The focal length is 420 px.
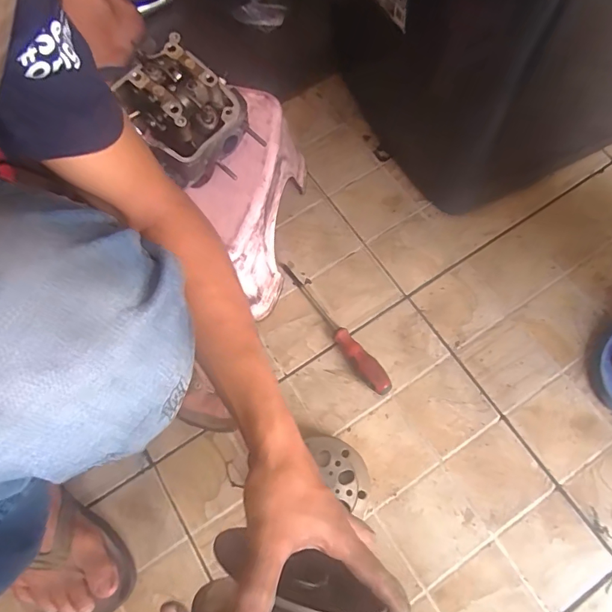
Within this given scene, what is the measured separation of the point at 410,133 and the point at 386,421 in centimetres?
51.2

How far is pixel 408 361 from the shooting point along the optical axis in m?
0.550

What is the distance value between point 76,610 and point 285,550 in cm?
35.7

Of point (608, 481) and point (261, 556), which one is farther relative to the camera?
point (608, 481)

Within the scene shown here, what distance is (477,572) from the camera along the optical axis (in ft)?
1.492

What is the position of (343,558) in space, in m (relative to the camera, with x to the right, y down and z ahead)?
(0.027, 0.183, 0.292)

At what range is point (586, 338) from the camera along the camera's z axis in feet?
1.767

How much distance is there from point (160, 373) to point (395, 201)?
0.521 m

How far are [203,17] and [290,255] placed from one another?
0.551 metres

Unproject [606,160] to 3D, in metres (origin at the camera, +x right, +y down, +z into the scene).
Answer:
(0.466, -0.224, 0.631)

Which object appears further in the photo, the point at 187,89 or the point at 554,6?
the point at 187,89

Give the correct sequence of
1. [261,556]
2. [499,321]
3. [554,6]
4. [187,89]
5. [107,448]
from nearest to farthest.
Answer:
[107,448] → [261,556] → [554,6] → [187,89] → [499,321]

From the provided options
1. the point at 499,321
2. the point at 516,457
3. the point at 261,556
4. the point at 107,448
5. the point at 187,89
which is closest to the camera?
the point at 107,448

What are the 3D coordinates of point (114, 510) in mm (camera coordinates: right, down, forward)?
(-234, 253, 520)

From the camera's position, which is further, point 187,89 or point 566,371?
point 566,371

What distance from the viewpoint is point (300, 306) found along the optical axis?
0.596 metres

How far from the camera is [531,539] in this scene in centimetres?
46.0

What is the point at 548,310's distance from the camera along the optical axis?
558mm

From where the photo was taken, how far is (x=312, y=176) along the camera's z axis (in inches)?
26.53

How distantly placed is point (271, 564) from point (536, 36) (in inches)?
20.94

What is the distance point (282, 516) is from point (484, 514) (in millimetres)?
323

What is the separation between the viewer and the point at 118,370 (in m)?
0.169

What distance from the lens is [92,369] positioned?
0.161 m
